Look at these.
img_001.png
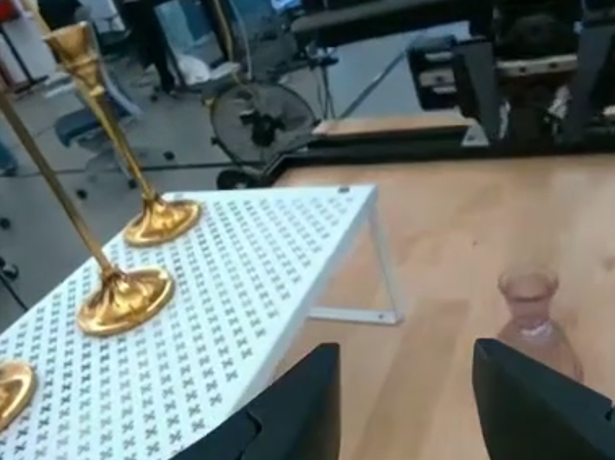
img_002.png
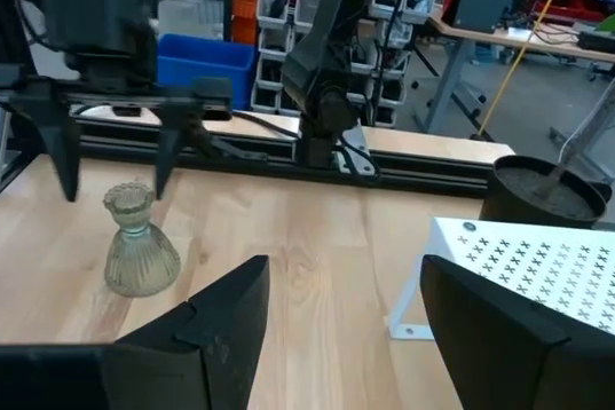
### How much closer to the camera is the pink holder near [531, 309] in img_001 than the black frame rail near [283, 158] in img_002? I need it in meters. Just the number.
0.182

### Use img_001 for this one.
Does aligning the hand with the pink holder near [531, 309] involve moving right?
yes

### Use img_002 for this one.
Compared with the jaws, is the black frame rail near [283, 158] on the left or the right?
left

